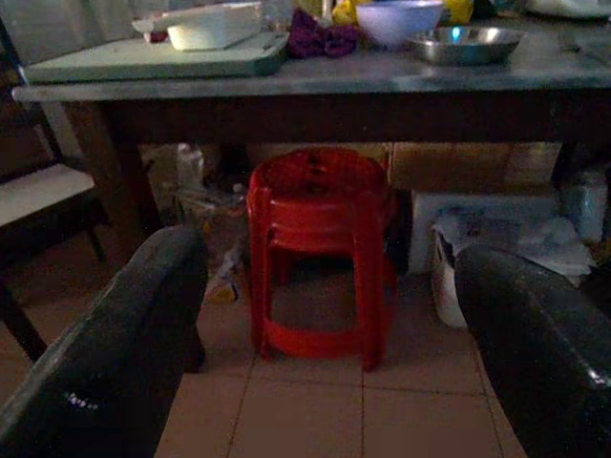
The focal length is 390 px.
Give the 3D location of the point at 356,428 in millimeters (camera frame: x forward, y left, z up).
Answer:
(846, -101, -447)

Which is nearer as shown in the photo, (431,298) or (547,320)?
(547,320)

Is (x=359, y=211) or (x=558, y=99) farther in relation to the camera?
(x=359, y=211)

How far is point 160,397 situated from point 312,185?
0.749 m

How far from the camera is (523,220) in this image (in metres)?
0.986

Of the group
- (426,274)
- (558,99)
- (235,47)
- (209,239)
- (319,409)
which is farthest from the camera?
(426,274)

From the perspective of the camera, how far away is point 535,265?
8.2 centimetres

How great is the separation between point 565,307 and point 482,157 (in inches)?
41.93

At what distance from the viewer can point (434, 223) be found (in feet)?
3.594

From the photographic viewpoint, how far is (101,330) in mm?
62

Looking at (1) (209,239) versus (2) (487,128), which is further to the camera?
(1) (209,239)

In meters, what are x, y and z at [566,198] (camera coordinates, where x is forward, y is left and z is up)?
(1.018, -0.677, 0.073)

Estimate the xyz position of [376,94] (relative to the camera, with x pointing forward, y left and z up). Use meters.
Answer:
(0.500, -0.085, 0.171)

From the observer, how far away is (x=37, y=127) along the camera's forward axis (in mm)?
1088

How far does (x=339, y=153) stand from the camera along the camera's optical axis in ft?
3.063

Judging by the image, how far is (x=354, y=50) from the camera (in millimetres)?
648

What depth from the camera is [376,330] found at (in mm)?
901

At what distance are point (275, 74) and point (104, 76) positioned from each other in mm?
250

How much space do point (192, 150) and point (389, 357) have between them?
31.19 inches

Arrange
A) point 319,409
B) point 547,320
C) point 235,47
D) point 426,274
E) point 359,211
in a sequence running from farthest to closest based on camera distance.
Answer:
point 426,274 → point 319,409 → point 359,211 → point 235,47 → point 547,320

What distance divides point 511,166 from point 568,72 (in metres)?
0.649

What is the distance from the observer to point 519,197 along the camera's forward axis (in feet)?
3.325

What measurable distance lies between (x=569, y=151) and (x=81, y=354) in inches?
49.94
